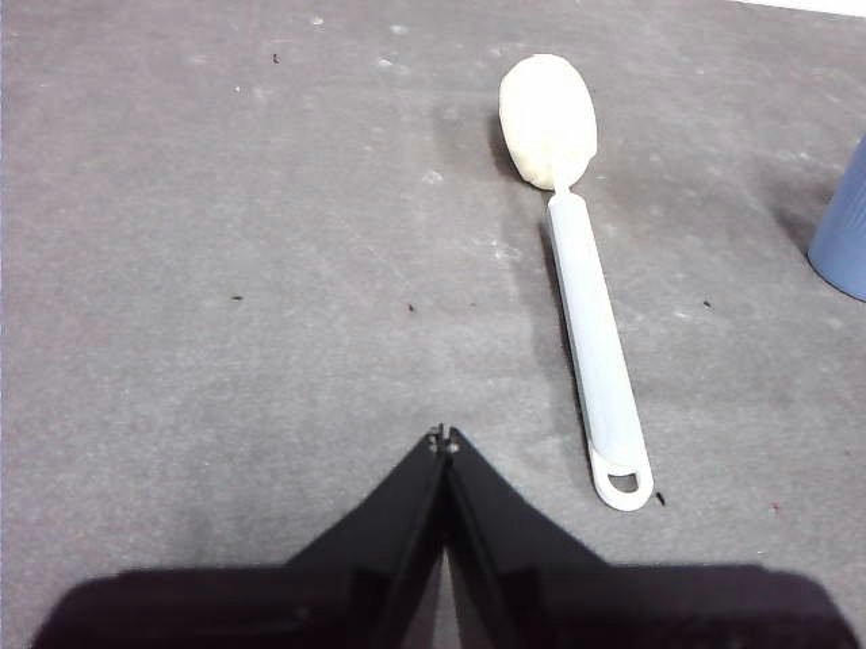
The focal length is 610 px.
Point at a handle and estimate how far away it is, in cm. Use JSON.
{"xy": [617, 449], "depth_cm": 21.9}
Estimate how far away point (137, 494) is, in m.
0.191
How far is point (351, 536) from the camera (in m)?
0.086
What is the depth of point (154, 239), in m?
0.276
